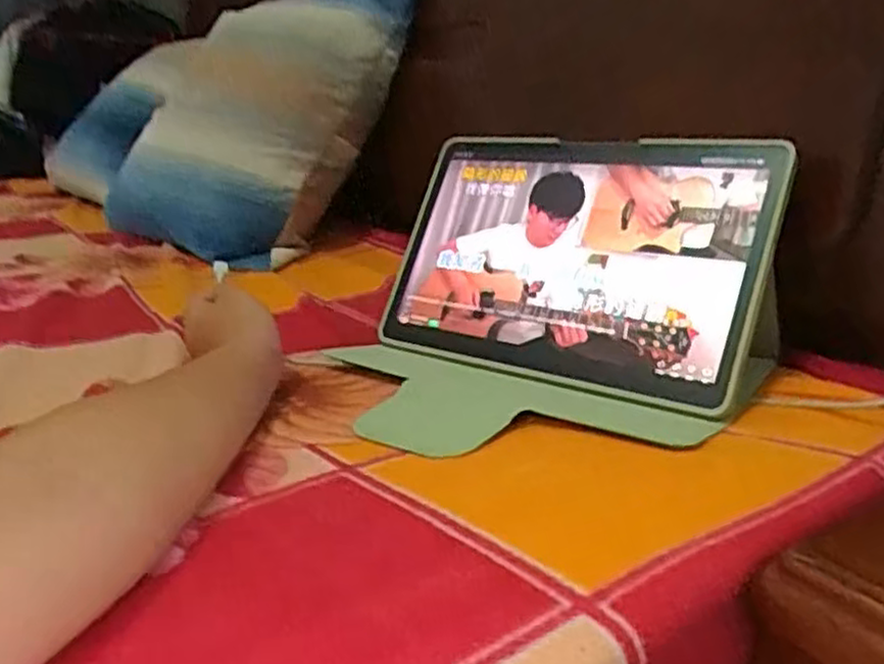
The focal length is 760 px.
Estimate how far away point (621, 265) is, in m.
0.57
